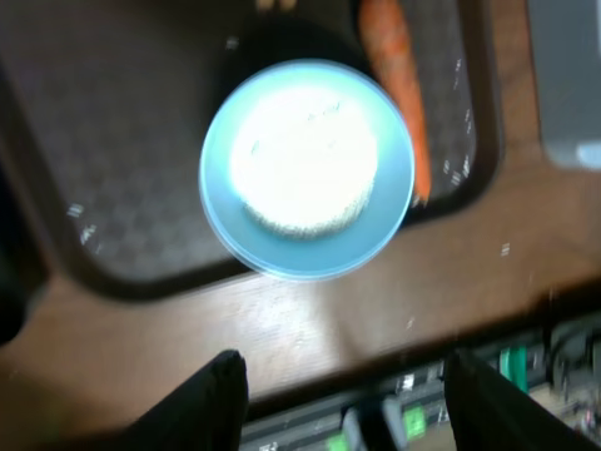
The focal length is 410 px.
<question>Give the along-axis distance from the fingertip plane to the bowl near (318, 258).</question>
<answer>15.0 cm</answer>
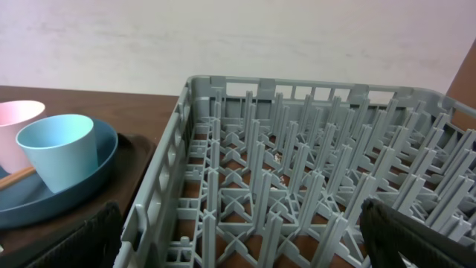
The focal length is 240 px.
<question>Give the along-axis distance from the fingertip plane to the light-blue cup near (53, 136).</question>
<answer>20.1 cm</answer>
